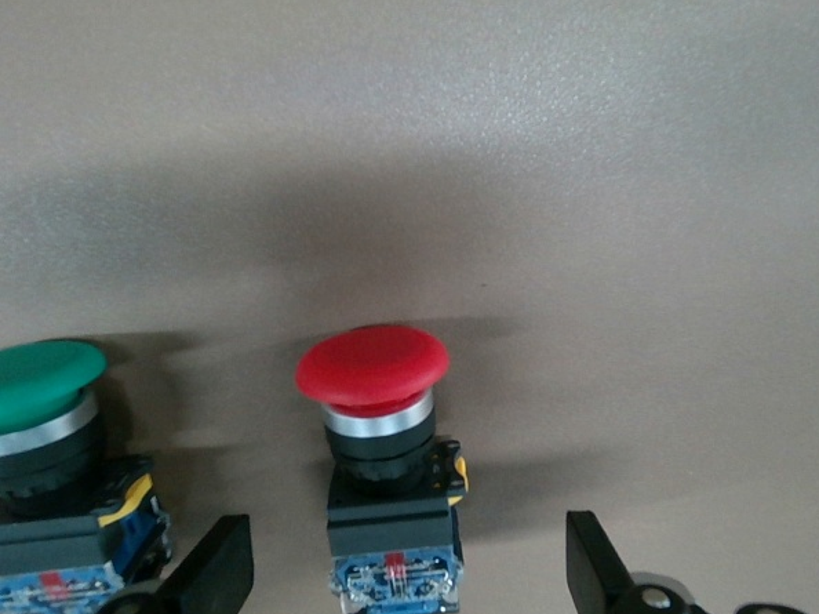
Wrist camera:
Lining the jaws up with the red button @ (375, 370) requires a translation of 1 centimetre left and 5 centimetres up.
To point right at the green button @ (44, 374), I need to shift 9 centimetres left and 5 centimetres up.
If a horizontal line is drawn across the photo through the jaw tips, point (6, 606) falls below it.
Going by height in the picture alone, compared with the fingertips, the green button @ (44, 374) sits higher.
